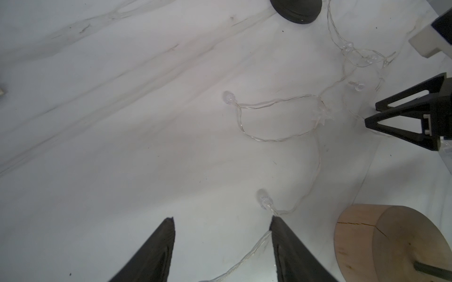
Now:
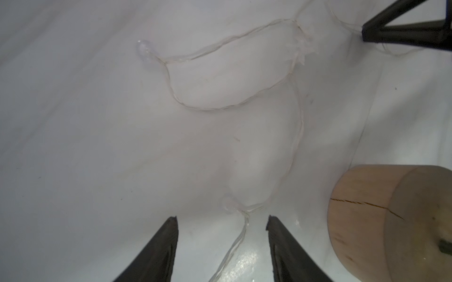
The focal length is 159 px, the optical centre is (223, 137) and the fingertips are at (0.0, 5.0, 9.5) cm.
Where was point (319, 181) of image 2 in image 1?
[329, 207]
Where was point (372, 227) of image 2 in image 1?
[365, 238]
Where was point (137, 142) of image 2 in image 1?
[214, 150]
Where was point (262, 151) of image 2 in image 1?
[291, 175]
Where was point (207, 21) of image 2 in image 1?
[266, 88]
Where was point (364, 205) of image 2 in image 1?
[361, 225]
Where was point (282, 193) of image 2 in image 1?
[302, 208]
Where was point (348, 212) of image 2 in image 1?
[349, 230]
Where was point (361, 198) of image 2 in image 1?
[359, 220]
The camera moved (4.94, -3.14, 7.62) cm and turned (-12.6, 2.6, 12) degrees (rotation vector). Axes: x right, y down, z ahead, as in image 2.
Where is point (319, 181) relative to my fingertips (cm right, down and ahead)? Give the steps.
Same point in image 1: (329, 207)
Lens distortion: small, but non-square pixels can throw off triangulation
Depth ≈ 15.5 cm
Right of the camera ≈ 9.3 cm
Down from the camera ≈ 4.1 cm
Offset = (right, down, depth) - fingertips = (9.3, 4.1, 15.5) - (0.0, 5.0, 9.5) = (9.3, -0.9, 6.0) cm
Would closing now pinch that exact spot? no
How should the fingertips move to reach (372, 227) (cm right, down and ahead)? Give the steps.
Same point in image 1: (365, 238)
Lens distortion: small
Without the rotation = (365, 238) rotated by (12.6, -2.6, -12) degrees = (354, 166)
Disparity in y = 166 - 227 = -61 px
Pixels from centre = 166 - 137 = 29 px
Depth = (focal length × move down - pixels from centre × move ahead) / disparity = (159 × (-3.14) - 29 × 7.62) / (-61) = (-499.26 - 220.98) / (-61) = -720.24 / (-61) = 11.8 cm
Right of the camera ≈ 11.1 cm
Down from the camera ≈ 6.3 cm
Offset = (right, down, depth) - fingertips = (11.1, 6.3, 11.8) - (0.0, 5.0, 9.5) = (11.1, 1.3, 2.3) cm
Would closing now pinch that exact spot? no
